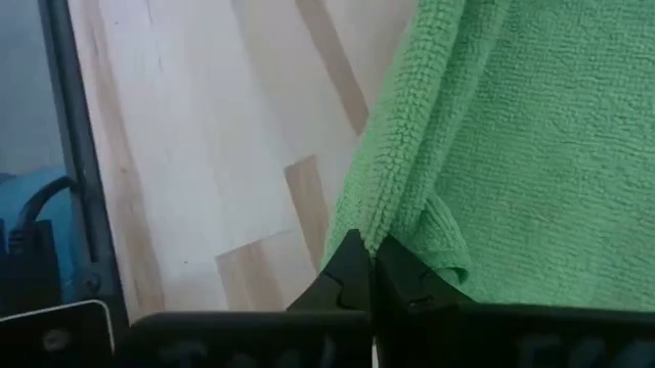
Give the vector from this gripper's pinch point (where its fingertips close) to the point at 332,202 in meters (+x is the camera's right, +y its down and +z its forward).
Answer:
(-0.009, -0.011, 0.029)

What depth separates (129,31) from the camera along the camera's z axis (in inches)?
6.98

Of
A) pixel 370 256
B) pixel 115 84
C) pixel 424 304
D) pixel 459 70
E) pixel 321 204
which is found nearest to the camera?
pixel 424 304

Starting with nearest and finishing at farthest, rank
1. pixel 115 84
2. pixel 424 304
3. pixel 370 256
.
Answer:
pixel 424 304 < pixel 370 256 < pixel 115 84

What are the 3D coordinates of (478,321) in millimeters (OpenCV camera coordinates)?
(18, 16, 40)

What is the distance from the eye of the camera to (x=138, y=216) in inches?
6.42

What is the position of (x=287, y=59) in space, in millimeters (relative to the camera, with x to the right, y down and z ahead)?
(-19, -57, 150)

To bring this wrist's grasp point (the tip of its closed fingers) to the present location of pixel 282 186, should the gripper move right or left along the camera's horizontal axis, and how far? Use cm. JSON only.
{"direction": "left", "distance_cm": 3.0}

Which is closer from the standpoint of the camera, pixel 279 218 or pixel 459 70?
pixel 459 70

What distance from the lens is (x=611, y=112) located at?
114 mm

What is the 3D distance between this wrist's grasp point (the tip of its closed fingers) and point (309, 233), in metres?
0.035

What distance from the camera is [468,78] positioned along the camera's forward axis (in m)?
0.113

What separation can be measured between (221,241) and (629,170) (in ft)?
0.516

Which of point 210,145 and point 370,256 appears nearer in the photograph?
point 370,256

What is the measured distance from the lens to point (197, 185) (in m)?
0.156

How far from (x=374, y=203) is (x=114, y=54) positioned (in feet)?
0.556

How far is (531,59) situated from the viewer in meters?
0.122

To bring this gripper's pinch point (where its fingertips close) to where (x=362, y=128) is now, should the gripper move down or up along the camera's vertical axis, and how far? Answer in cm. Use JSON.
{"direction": "up", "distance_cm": 4.2}

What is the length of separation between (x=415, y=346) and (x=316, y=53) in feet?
0.410

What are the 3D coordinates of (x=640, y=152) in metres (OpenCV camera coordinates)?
(0.104, -0.011, 0.110)

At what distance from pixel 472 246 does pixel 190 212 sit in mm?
122

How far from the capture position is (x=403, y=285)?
68 mm

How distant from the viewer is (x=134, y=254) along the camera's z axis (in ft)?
0.529

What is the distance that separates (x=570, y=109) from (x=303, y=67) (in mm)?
105

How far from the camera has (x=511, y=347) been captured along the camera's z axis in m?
0.035

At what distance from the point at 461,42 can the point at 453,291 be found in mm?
87

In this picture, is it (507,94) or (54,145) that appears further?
(54,145)
